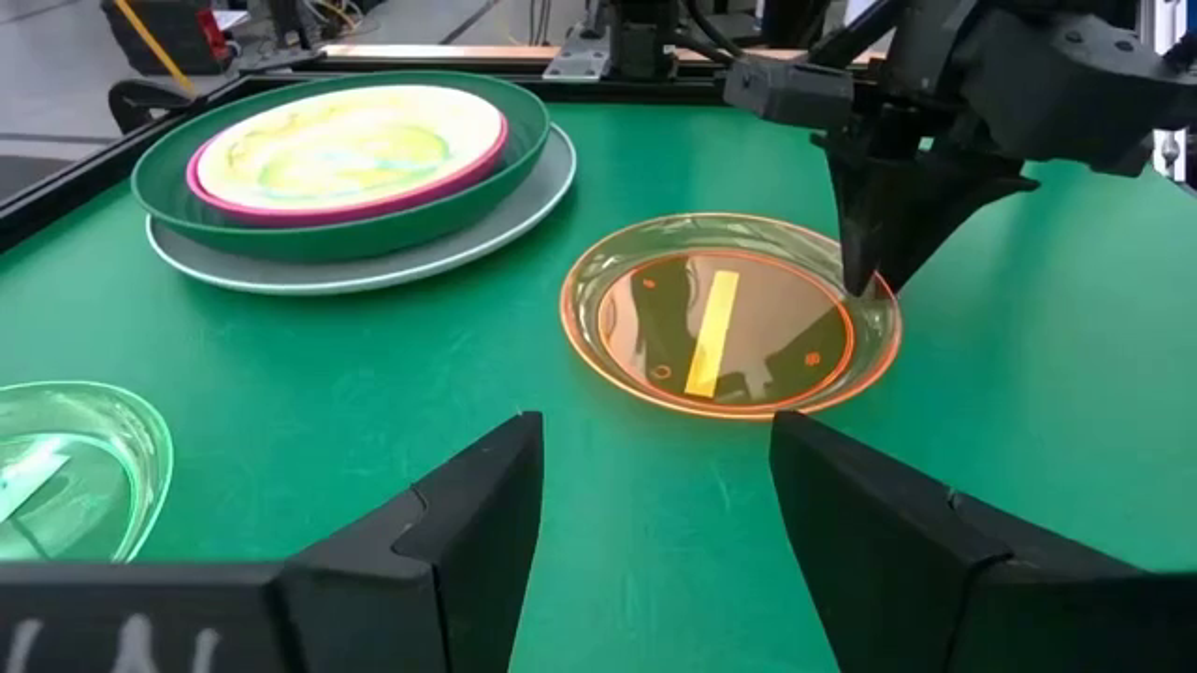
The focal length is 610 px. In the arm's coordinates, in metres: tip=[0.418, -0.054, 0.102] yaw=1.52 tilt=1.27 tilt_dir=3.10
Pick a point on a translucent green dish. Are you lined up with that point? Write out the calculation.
Translucent green dish: pixel (85, 436)
Spot straight below the gripper: below the image
Error right in the image ≈ -0.221 m
Error up in the image ≈ 0.094 m
Image right, in the arm's axes = (cos(yaw), sin(yaw)) = (cos(1.52), sin(1.52)) = (0.051, 0.999)
Image up, in the arm's axes = (-sin(yaw), cos(yaw)) = (-0.999, 0.051)
Move = error right × image right + error up × image up = -0.221 × (0.051, 0.999) + 0.094 × (-0.999, 0.051) = (-0.105, -0.216) m
Target = tip + move = (0.418, -0.054) + (-0.105, -0.216) = (0.313, -0.270) m
Length of the move = √((-0.105)² + (-0.216)²) = 0.240 m
Lined up (within 0.02 m)? 0.240 ≥ 0.02, so no
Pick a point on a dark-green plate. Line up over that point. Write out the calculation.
Dark-green plate: pixel (356, 240)
Spot straight below the gripper: below the image
Error right in the image ≈ -0.138 m
Error up in the image ≈ 0.201 m
Image right, in the arm's axes = (cos(yaw), sin(yaw)) = (cos(1.52), sin(1.52)) = (0.051, 0.999)
Image up, in the arm's axes = (-sin(yaw), cos(yaw)) = (-0.999, 0.051)
Move = error right × image right + error up × image up = -0.138 × (0.051, 0.999) + 0.201 × (-0.999, 0.051) = (-0.208, -0.128) m
Target = tip + move = (0.418, -0.054) + (-0.208, -0.128) = (0.210, -0.182) m
Length of the move = √((-0.208)² + (-0.128)²) = 0.244 m
Lined up before the move (within 0.02 m)? 0.244 ≥ 0.02, so no
